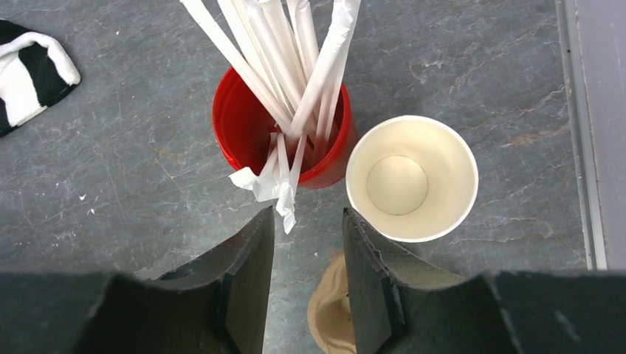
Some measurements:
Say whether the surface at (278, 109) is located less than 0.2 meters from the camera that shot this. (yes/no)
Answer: no
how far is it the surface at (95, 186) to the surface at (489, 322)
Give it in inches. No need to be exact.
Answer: 20 inches
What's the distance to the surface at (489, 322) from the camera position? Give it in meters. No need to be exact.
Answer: 0.03 meters
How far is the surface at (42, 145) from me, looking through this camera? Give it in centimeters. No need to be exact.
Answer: 45 centimeters
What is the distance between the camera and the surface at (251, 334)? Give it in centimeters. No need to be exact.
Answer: 9 centimeters
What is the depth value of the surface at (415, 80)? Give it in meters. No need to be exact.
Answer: 0.37 meters
